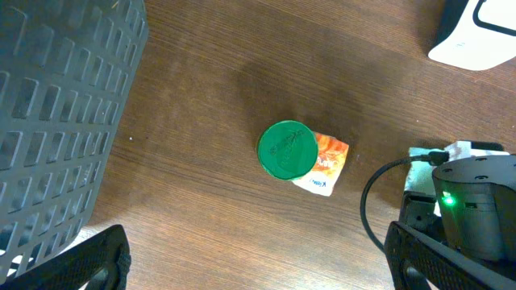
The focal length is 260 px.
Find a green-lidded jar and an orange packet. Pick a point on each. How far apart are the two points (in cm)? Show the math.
Green-lidded jar: pixel (287, 149), depth ~ 28.6 cm
Orange packet: pixel (318, 181), depth ~ 34.0 cm
Offset in the image plane ~ 6.3 cm
Depth offset = 34.0 - 28.6 = 5.4 cm
Total distance = sqrt(offset in the image plane**2 + depth offset**2) = sqrt(6.3**2 + 5.4**2) = 8.3 cm
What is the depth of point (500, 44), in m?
0.315
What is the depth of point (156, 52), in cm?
35.9
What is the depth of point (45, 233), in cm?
24.9
